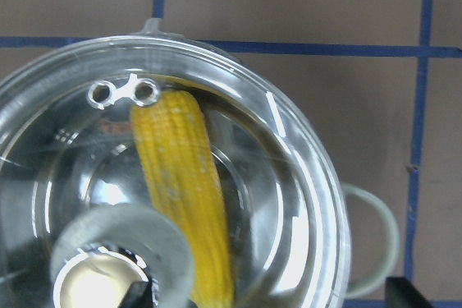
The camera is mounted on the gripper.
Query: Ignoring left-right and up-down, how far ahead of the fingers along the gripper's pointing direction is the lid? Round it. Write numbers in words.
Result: Thirteen centimetres.
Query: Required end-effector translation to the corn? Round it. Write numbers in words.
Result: Left by six centimetres / up by five centimetres / forward by ten centimetres.
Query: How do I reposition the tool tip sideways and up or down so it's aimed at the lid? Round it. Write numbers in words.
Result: Left by fifteen centimetres / up by three centimetres.
